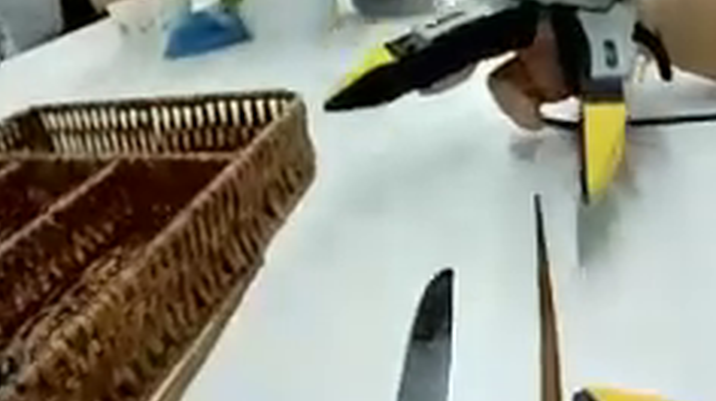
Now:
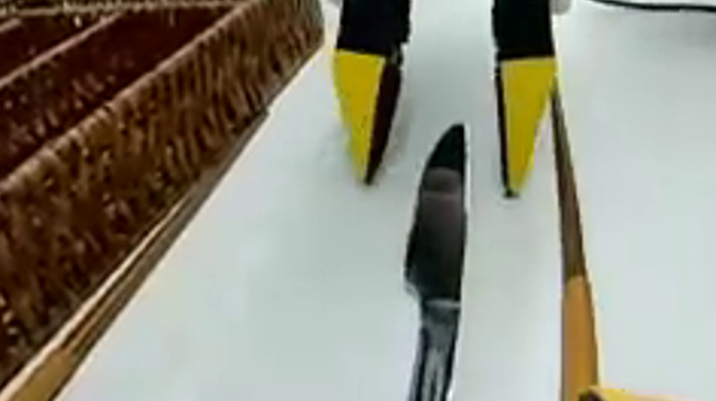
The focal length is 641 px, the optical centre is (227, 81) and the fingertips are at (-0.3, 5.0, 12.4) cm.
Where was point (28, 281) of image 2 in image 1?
out of view
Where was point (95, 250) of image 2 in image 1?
out of view
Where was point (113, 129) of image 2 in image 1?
[118, 313]
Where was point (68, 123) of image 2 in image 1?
[72, 284]
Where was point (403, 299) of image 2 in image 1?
out of view
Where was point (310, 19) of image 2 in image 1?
[301, 158]
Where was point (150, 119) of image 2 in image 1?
[151, 295]
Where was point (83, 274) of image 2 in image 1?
out of view
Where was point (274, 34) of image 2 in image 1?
[266, 182]
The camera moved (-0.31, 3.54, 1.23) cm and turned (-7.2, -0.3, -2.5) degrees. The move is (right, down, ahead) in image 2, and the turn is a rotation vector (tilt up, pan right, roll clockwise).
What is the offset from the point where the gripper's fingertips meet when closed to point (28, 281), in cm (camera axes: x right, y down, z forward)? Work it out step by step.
In image 1: out of view, so can't triangulate
Depth by eye ~ 17.6 cm
Right of the camera ~ -5.8 cm
Down from the camera ~ 5.9 cm
Offset = (right, down, depth) - fingertips = (-5.8, 5.9, 17.6) - (-0.3, 5.0, 12.4) = (-5.5, 0.9, 5.2) cm
Between the fingers? no
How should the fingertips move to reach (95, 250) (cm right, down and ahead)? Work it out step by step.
In image 1: out of view, so can't triangulate
Depth by eye ~ 20.4 cm
Right of the camera ~ -4.4 cm
Down from the camera ~ 5.6 cm
Offset = (right, down, depth) - fingertips = (-4.4, 5.6, 20.4) - (-0.3, 5.0, 12.4) = (-4.1, 0.6, 8.0) cm
Between the fingers? no
